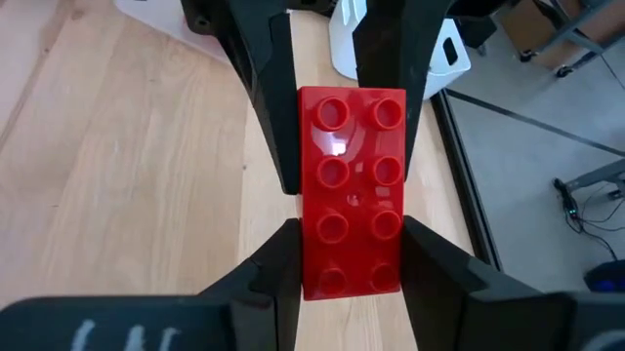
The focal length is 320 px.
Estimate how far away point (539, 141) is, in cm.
236.4
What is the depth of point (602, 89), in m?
3.457
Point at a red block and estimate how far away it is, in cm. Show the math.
Position in the image: (353, 117)
Edges: (352, 88), (352, 295)
Size in the image = 295 − 88 = 207 px
Actual size ≈ 5.9 cm
Distance = focal length × actual size ÷ size in the image = 320 × 5.9 ÷ 207 = 9.1 cm
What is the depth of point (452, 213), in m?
0.407
